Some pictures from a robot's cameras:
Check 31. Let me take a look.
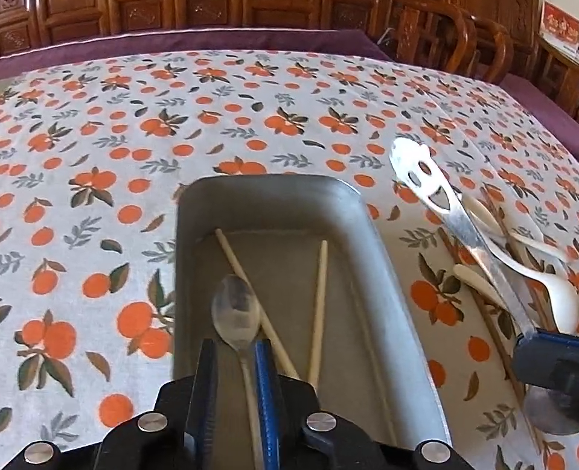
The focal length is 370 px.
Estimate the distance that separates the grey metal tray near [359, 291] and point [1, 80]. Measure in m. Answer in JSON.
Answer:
{"value_m": 0.692}
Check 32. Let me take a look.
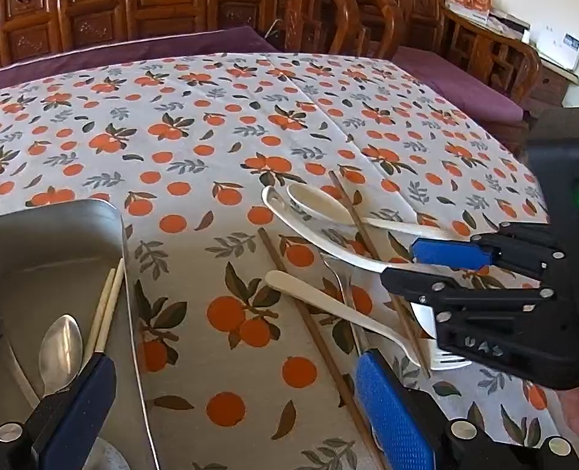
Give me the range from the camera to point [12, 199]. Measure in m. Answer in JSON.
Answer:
{"value_m": 0.274}
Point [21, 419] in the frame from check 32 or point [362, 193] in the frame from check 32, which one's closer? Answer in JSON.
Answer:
{"value": "point [21, 419] in the frame from check 32"}
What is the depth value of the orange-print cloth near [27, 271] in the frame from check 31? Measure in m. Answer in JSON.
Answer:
{"value_m": 0.230}
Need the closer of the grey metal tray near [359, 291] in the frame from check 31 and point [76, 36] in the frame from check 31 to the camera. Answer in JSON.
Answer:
{"value": "grey metal tray near [359, 291] in the frame from check 31"}
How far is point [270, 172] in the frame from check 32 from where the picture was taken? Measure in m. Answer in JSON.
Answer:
{"value_m": 0.351}
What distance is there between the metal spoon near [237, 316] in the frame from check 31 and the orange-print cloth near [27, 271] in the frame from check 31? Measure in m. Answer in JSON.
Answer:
{"value_m": 0.167}
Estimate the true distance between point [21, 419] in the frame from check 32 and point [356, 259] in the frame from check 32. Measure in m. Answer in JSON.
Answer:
{"value_m": 0.239}
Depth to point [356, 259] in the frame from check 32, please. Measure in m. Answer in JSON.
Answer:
{"value_m": 0.256}
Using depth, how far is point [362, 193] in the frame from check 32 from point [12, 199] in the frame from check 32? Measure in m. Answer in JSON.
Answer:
{"value_m": 0.332}
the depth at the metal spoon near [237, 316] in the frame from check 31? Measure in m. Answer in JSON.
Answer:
{"value_m": 0.222}
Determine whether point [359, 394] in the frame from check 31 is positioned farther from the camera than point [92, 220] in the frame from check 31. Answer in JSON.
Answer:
{"value": false}
